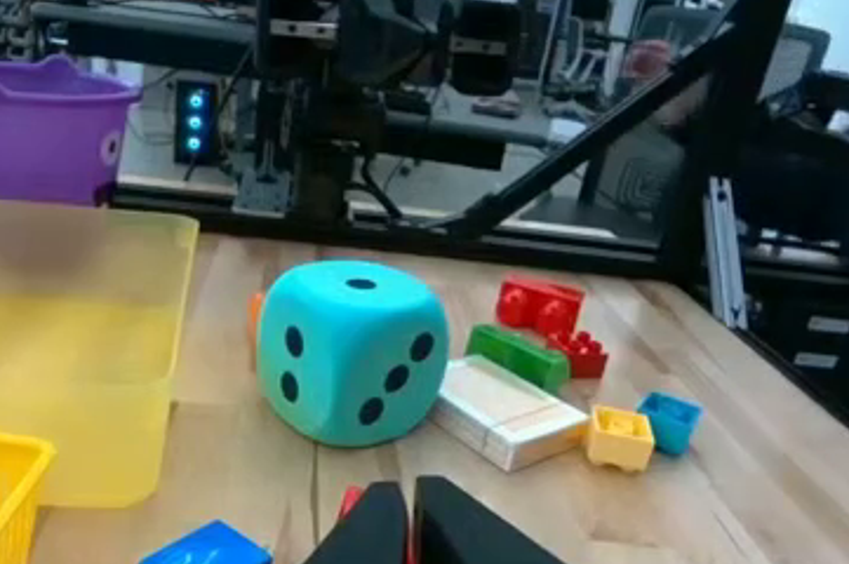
If the robot exchanged the positions of the teal die seen at (356, 320) and the blue brick seen at (673, 414), would the teal die seen at (356, 320) appear on the left or right of the blue brick seen at (673, 414)?
Right
Which way, right or left in the camera's view, would the teal die seen at (356, 320) move if kicked on the side turned away from the blue brick seen at (673, 414)?
Right
